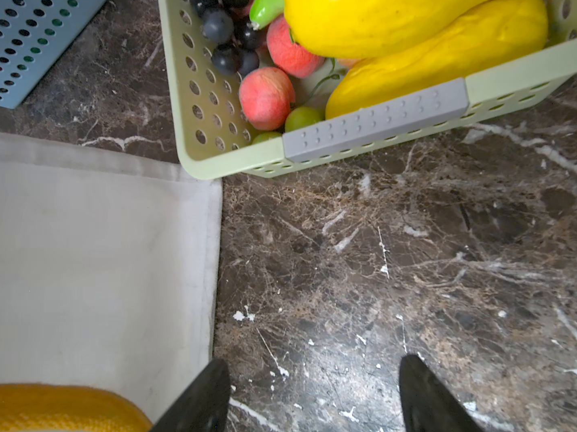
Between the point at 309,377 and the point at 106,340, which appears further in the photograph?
the point at 309,377

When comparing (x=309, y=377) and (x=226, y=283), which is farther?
(x=226, y=283)

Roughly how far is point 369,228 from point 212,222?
136mm

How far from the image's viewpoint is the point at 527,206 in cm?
15.1

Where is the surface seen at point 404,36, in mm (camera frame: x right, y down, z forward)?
(54, -78, 121)

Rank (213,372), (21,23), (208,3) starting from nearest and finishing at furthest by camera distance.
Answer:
(213,372)
(208,3)
(21,23)

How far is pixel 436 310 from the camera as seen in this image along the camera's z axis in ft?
0.562

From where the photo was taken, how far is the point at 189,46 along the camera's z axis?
0.182 metres

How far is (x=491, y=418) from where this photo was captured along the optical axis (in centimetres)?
15.6

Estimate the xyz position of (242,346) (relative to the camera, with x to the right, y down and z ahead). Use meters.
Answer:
(-0.038, 0.104, 0.237)

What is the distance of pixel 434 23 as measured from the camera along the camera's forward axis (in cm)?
11.6

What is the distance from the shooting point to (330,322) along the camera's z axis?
0.203m

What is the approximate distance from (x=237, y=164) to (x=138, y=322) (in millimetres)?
137

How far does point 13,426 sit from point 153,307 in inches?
3.57

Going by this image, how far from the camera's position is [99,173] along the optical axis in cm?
19.0

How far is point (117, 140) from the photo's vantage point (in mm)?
315

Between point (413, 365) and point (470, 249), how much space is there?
0.378 feet

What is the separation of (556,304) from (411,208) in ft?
0.315

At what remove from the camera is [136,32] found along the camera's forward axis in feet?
1.011

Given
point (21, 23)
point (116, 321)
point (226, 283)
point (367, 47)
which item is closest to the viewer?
point (367, 47)

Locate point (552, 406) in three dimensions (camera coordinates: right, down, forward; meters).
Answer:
(0.154, 0.104, 0.143)

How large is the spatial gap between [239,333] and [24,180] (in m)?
0.169

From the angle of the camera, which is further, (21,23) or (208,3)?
(21,23)
